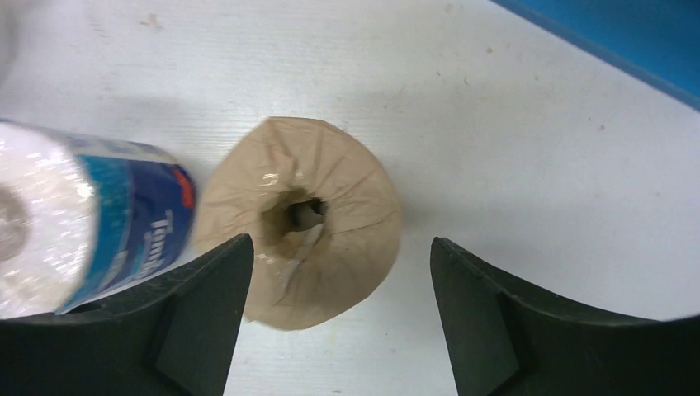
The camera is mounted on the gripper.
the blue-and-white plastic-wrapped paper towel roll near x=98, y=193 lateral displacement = 12.6 cm left
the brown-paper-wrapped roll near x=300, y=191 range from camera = 18.1 cm
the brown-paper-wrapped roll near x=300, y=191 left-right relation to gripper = left
